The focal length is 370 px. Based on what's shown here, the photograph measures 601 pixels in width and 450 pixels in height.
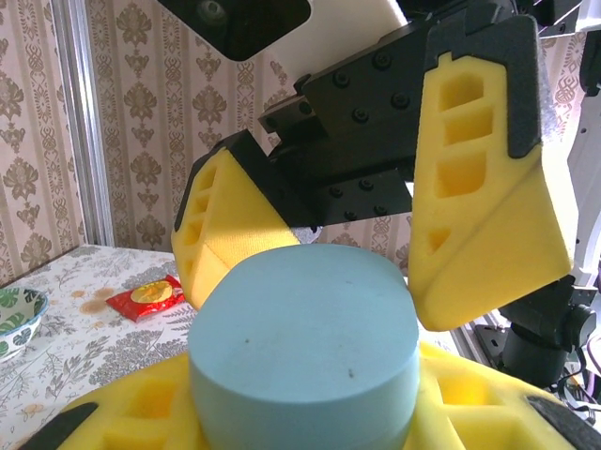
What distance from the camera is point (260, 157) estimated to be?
15.8cm

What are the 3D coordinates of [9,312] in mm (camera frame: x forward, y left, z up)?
(474, 385, -114)

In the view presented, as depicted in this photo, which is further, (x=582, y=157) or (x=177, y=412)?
(x=582, y=157)

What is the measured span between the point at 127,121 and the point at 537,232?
31.52 inches

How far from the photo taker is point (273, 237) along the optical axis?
0.515 feet

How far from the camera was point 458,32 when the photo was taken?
0.311 ft

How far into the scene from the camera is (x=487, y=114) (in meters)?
0.079

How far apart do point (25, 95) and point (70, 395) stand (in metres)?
0.511

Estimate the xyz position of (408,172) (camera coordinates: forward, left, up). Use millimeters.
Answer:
(148, -43, 22)

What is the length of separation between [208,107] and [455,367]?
2.347 feet

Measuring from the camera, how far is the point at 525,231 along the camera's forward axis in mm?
70

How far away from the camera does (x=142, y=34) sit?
674 millimetres

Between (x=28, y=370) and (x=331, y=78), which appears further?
(x=28, y=370)

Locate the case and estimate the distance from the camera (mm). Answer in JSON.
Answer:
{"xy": [305, 346], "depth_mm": 55}

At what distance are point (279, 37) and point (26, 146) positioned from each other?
687 mm

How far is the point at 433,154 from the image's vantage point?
8.2 cm

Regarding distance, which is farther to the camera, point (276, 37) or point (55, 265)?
point (55, 265)

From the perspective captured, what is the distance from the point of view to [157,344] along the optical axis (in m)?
0.474
